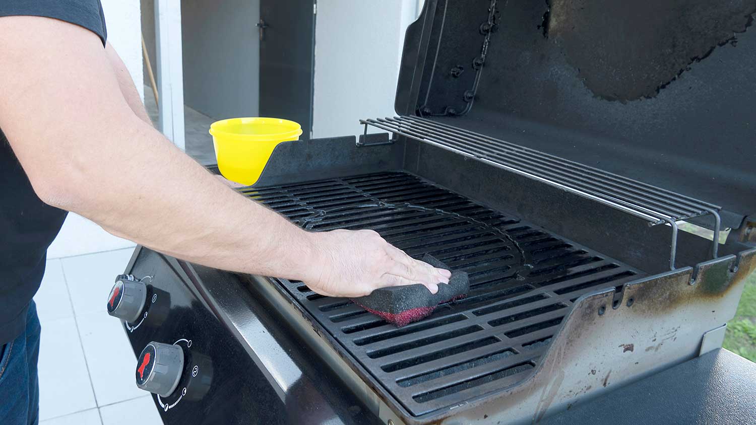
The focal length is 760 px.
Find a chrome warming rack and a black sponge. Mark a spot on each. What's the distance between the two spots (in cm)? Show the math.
Chrome warming rack: at (561, 173), depth ≈ 98.6 cm
Black sponge: at (414, 297), depth ≈ 81.8 cm
Offset in the image plane ≈ 24.3 cm
Depth offset = 98.6 - 81.8 = 16.8 cm
Straight-line distance = √(offset in the image plane² + depth offset²) = √(24.3² + 16.8²) = 29.5 cm
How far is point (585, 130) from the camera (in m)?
1.122
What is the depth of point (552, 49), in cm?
116.1
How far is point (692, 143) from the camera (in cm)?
97.3
